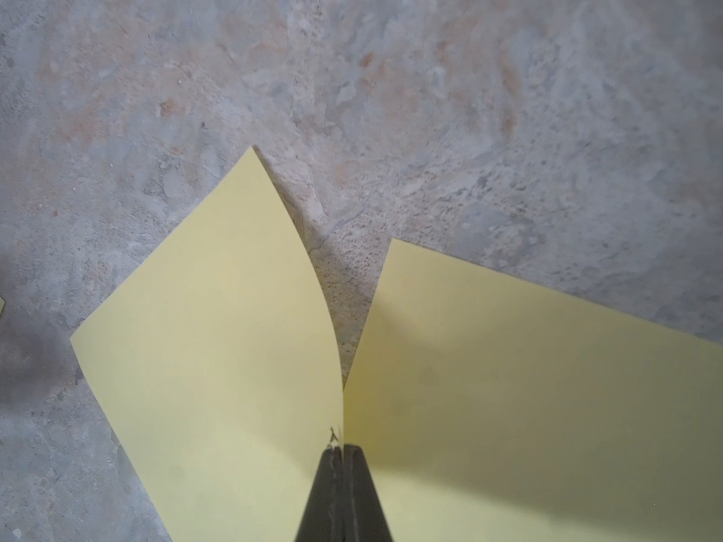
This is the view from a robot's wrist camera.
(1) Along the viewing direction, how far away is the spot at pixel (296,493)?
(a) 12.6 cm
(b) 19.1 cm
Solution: (a) 12.6 cm
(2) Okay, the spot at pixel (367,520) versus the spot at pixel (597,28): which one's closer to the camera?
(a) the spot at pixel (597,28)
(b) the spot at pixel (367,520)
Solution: (b) the spot at pixel (367,520)
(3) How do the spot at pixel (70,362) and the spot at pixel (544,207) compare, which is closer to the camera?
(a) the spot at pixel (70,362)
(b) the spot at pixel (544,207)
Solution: (b) the spot at pixel (544,207)
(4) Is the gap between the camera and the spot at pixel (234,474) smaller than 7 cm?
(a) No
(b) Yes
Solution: (a) No
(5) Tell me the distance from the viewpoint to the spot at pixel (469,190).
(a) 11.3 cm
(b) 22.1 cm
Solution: (a) 11.3 cm
